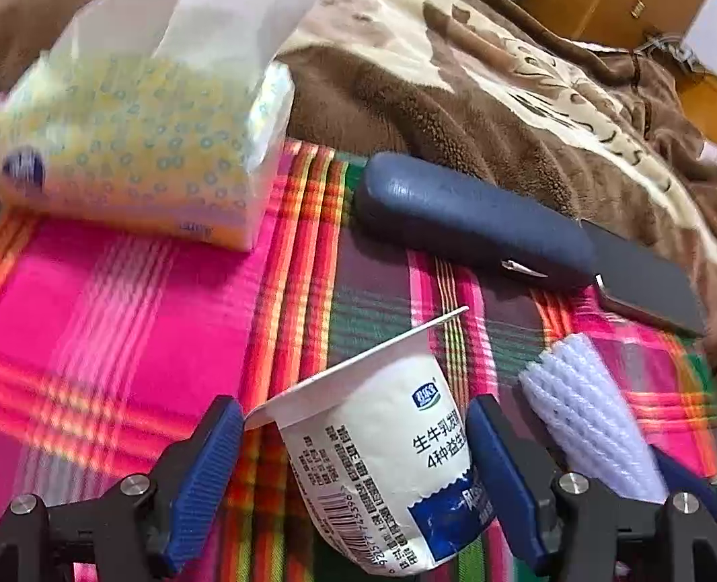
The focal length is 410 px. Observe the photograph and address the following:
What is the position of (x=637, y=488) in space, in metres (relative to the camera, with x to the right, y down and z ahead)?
(0.107, 0.076, 0.119)

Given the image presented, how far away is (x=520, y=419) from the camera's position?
0.16m

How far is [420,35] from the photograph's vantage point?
0.65m

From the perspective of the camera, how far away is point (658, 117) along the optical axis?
2.995 feet

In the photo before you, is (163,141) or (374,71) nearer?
(163,141)

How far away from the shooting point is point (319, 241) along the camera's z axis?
0.18m

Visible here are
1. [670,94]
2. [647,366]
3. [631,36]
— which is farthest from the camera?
[631,36]

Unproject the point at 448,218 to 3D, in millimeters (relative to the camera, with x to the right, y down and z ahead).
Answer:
(42, -33, 187)

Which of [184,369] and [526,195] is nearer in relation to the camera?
[184,369]

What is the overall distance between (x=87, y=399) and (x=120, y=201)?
0.07 meters

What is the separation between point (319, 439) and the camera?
9.5 centimetres

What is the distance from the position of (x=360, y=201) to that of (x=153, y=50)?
11.3cm

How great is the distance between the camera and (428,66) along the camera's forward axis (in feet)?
1.42

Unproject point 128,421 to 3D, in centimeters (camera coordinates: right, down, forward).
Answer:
(-7.4, 4.2, 11.4)

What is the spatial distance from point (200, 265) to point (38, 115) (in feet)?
0.31

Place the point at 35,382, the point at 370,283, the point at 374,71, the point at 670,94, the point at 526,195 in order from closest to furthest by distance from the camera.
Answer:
the point at 35,382, the point at 370,283, the point at 374,71, the point at 526,195, the point at 670,94

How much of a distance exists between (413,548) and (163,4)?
188 millimetres

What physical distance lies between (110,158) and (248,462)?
0.379 ft

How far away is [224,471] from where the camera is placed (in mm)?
94

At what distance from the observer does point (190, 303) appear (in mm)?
147

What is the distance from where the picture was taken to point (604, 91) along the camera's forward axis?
975mm

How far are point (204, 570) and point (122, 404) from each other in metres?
0.06

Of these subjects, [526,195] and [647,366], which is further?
[526,195]
